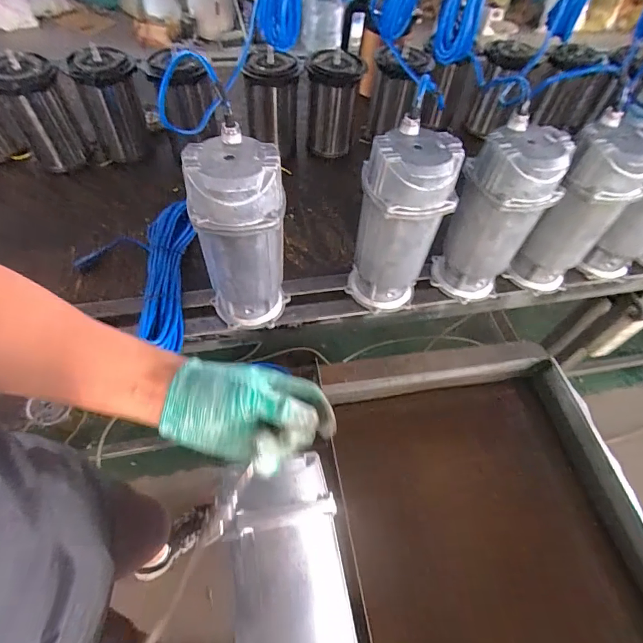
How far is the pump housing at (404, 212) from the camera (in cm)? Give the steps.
Edges: (418, 117), (387, 310)
True size ≈ 32.2 cm
Size in pixels = √((418 - 387)² + (310 - 117)²) = 195 px
Focal length ≈ 390 px
Depth = focal length × true size / size in pixels = 390 × 32.2 / 195 = 64.4 cm
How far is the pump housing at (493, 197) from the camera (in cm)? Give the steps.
Edges: (524, 118), (462, 299)
True size ≈ 33.3 cm
Size in pixels = √((524 - 462)² + (299 - 118)²) = 191 px
Depth = focal length × true size / size in pixels = 390 × 33.3 / 191 = 68.0 cm
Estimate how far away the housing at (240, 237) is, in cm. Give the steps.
Edges: (224, 122), (254, 328)
True size ≈ 32.3 cm
Size in pixels = √((254 - 224)² + (328 - 122)²) = 208 px
Depth = focal length × true size / size in pixels = 390 × 32.3 / 208 = 60.6 cm
